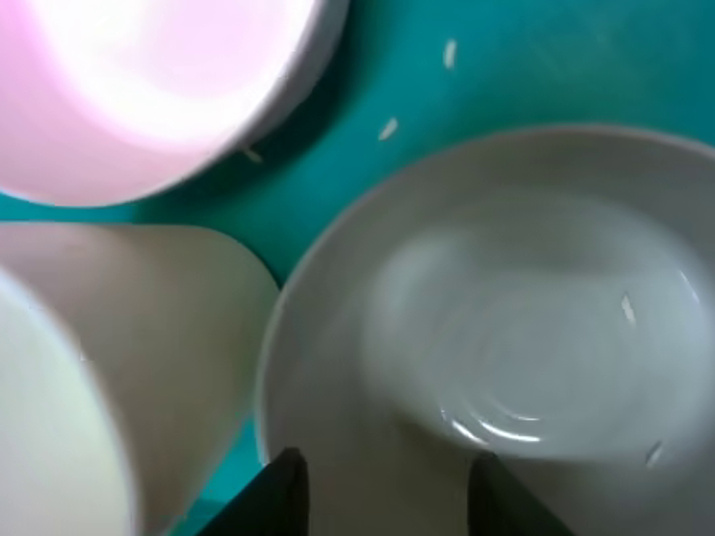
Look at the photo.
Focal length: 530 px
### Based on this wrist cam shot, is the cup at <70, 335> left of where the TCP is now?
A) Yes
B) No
A)

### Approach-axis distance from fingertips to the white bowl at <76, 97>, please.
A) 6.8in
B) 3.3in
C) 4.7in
B)

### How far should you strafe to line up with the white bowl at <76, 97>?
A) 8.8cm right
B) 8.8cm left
B)

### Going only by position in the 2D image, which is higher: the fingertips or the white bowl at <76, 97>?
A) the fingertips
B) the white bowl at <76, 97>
B)

